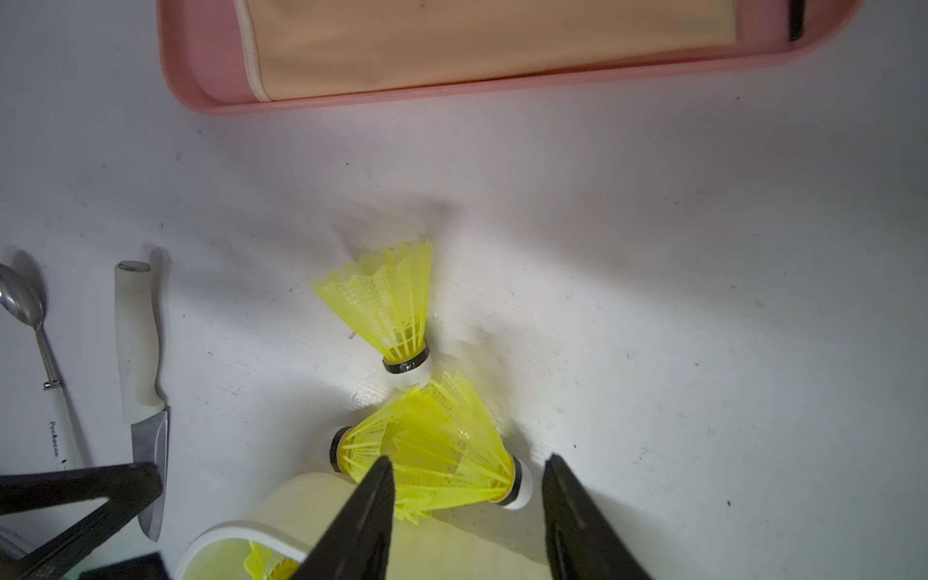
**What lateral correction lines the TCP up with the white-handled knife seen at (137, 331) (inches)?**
left 8.9 in

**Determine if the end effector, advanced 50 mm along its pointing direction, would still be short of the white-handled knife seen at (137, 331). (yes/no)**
yes

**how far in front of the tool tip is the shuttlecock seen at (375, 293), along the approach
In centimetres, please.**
approximately 7.8 cm

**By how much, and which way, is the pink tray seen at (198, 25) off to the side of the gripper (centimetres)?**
left 17.0 cm

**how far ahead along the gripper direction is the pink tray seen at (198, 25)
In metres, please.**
approximately 0.191 m

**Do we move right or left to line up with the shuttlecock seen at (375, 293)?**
left

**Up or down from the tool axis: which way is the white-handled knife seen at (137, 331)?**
down

